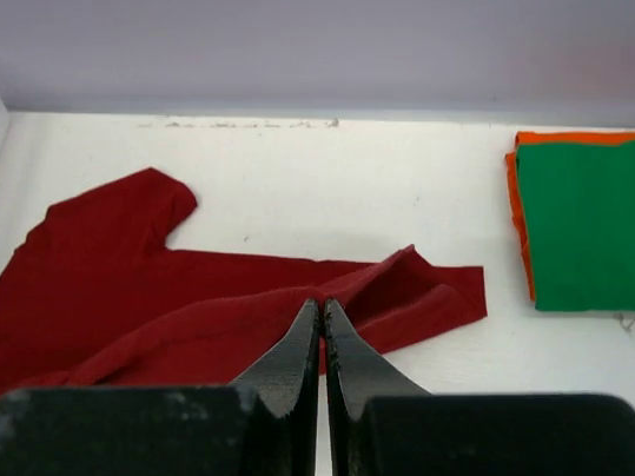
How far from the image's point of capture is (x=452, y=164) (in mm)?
599

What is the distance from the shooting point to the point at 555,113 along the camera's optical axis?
0.617 metres

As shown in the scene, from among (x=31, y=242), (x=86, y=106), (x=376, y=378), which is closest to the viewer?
(x=376, y=378)

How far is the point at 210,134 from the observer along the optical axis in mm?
654

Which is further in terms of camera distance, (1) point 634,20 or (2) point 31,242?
(2) point 31,242

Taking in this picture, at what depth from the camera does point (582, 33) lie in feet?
1.659

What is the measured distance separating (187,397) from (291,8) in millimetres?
548

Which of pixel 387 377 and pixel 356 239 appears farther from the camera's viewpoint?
pixel 356 239

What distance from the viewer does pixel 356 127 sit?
2.081 feet

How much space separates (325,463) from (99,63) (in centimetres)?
66.4

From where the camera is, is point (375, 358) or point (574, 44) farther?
point (574, 44)

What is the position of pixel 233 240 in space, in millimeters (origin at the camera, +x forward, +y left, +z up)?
(591, 106, -4)

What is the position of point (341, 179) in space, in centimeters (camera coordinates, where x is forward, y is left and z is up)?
(60.7, -3.1, 7.6)

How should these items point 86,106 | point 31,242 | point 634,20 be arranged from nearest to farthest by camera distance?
point 634,20 → point 31,242 → point 86,106

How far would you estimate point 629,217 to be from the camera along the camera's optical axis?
493mm

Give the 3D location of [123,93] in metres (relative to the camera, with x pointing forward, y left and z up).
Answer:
(0.677, 0.282, 0.209)

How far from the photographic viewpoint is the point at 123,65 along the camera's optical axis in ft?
2.035

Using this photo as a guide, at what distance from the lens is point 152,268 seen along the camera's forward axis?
584mm

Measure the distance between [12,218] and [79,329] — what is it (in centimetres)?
20.1

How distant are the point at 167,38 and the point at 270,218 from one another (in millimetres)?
253

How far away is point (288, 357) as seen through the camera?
9.7 cm

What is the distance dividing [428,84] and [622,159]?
0.247 meters

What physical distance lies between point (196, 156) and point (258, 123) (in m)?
0.098
